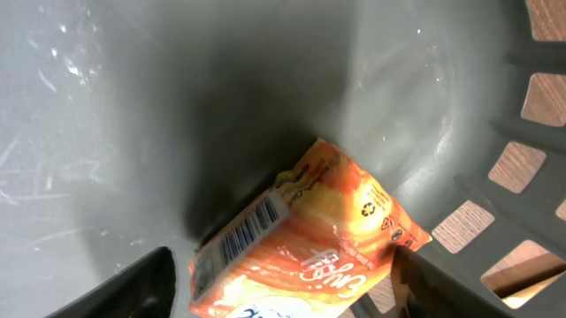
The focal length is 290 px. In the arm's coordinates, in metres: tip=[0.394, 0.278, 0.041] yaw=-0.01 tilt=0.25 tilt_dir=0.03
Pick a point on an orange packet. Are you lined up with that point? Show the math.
Orange packet: pixel (297, 257)
Going straight down, the gripper lands at: (280, 261)
Offset right in the image ~ 0.003 m
Offset up in the image ~ 0.009 m
Image right, in the arm's axes = (cos(yaw), sin(yaw)) = (cos(-0.01), sin(-0.01)) = (1.000, -0.010)
Image up, in the arm's axes = (-sin(yaw), cos(yaw)) = (0.010, 1.000)
Move = offset right * image right + offset up * image up = 0.003 * (1.000, -0.010) + 0.009 * (0.010, 1.000) = (0.003, 0.009) m
Goal = tip + move = (0.394, 0.278) + (0.003, 0.009) = (0.397, 0.287) m
Distance to move = sqrt(0.003**2 + 0.009**2) = 0.009 m
Lined up (within 0.02 m)? 0.009 < 0.02, so yes
